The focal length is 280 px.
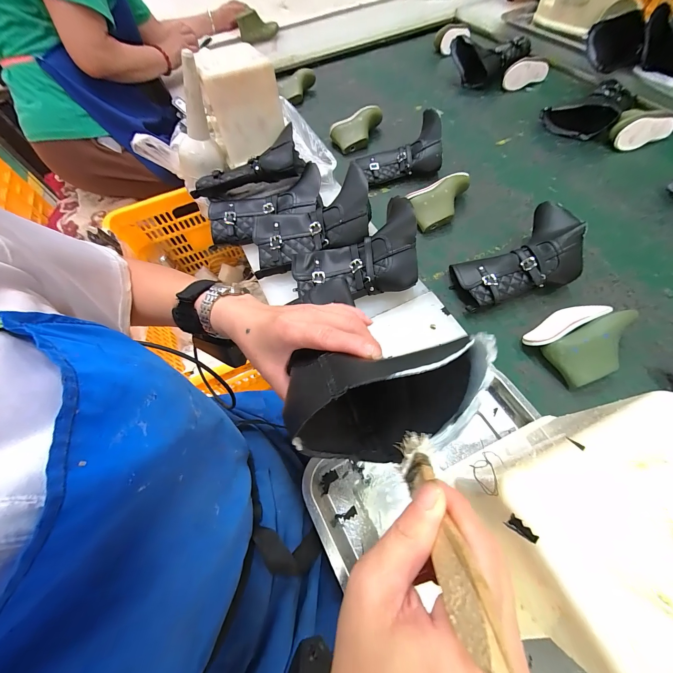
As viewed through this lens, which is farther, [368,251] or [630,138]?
[630,138]

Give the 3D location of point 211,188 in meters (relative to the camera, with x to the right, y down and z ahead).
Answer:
(-0.235, -0.279, 0.531)

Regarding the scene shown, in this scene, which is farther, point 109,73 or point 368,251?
point 109,73

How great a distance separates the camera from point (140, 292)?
0.979 ft

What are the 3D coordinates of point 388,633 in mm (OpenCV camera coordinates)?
(21, 117, 111)

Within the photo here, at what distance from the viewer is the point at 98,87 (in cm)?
70.8

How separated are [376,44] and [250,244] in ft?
3.424

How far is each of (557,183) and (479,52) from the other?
1.604 feet

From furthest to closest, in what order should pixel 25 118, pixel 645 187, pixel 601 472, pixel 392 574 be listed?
pixel 25 118 > pixel 645 187 > pixel 601 472 > pixel 392 574

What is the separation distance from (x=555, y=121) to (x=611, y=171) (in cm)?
20.5

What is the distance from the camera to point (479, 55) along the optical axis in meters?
0.797

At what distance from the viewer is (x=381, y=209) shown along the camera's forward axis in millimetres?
666

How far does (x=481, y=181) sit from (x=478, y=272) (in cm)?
31.4

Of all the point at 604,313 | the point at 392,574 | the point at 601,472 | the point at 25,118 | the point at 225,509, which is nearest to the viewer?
the point at 392,574

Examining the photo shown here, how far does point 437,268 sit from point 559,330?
225 mm

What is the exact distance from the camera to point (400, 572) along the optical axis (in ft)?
0.405

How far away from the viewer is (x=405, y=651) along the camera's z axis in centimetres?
10.4

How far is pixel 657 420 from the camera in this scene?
0.190 meters

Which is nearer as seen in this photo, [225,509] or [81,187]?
[225,509]

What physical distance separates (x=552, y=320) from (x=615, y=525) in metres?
0.380

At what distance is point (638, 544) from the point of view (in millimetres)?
164

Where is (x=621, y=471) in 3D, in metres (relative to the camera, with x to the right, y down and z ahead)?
(0.181, 0.086, 0.179)

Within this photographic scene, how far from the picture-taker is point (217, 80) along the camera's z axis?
0.485 meters
